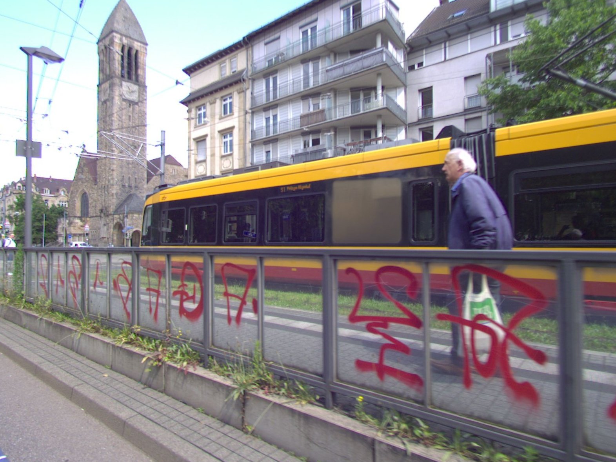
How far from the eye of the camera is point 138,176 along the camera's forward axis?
7578 cm

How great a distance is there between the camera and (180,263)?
1311 cm

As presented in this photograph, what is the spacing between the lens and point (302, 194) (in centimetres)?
982

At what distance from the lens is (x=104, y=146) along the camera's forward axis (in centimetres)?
7389

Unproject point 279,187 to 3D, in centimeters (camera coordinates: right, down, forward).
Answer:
(-78, -113, 1048)

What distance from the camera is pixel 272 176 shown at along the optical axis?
10621 millimetres

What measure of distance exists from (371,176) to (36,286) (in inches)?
262

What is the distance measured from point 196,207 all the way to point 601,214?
33.9ft

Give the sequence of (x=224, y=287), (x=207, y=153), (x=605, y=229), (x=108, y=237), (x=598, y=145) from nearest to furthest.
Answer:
(x=598, y=145) → (x=605, y=229) → (x=224, y=287) → (x=207, y=153) → (x=108, y=237)

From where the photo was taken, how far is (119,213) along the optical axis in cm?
6960

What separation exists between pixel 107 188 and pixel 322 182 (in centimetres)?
7419

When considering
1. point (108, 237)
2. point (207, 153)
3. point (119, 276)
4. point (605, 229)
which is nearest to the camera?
point (605, 229)

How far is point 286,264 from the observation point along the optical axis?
33.3ft

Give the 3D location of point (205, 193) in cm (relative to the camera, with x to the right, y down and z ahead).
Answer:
(-330, -116, 1235)

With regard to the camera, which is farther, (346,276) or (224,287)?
(224,287)

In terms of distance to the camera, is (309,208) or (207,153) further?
(207,153)

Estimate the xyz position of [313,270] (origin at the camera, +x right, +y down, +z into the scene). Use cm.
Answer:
(14, 94, 960)

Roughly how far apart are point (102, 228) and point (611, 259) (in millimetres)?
82012

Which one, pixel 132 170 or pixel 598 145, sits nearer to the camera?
pixel 598 145

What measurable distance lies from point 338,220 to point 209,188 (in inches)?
198

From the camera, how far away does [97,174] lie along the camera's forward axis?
75.5 metres

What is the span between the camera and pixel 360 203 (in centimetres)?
897

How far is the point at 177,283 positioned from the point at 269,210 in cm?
378
